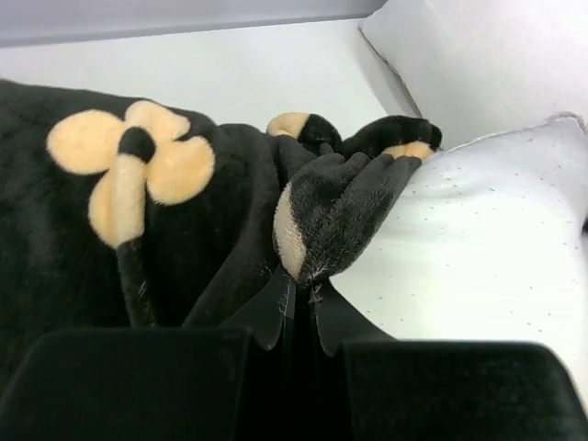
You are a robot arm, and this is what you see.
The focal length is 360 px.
closest to lens, the point at (237, 98) or the point at (175, 373): the point at (175, 373)
